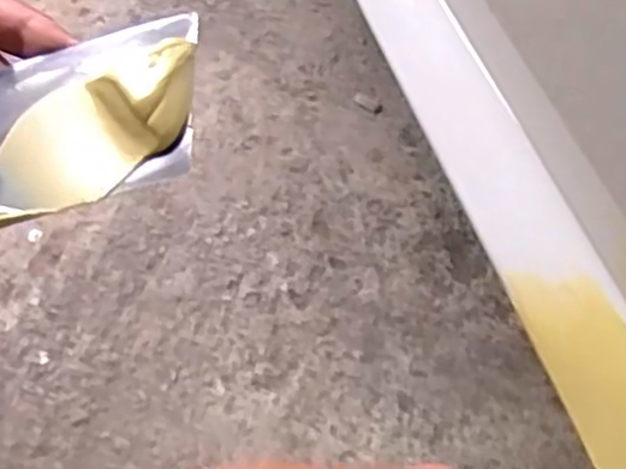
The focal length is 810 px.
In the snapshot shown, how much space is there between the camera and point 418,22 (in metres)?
0.309

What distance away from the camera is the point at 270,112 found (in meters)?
0.654

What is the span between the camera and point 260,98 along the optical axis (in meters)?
0.662

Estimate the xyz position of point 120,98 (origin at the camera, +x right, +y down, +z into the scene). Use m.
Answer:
(-0.068, -0.049, 0.288)

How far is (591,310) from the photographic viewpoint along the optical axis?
23.6cm

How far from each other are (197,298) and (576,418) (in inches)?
14.02

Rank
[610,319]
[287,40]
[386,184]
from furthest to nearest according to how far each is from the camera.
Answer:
[287,40], [386,184], [610,319]

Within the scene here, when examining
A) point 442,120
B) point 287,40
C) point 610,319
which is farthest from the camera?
point 287,40

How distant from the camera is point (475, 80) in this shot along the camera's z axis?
0.281 m

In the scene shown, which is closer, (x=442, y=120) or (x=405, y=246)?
(x=442, y=120)

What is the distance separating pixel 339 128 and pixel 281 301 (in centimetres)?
15.8

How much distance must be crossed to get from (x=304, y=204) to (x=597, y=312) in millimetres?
381

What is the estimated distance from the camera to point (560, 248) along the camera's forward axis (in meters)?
0.244

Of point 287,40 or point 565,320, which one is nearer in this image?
point 565,320

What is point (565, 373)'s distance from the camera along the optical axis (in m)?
0.247

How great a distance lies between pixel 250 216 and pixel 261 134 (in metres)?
0.080

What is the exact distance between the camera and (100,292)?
0.570 meters

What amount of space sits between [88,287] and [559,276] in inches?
15.73

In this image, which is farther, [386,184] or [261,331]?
[386,184]

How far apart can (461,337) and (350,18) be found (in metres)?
0.311

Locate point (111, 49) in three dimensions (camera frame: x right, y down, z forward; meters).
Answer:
(-0.076, -0.070, 0.305)

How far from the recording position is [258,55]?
2.259ft

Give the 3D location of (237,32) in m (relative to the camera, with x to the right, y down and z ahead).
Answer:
(-0.067, -0.180, 0.706)
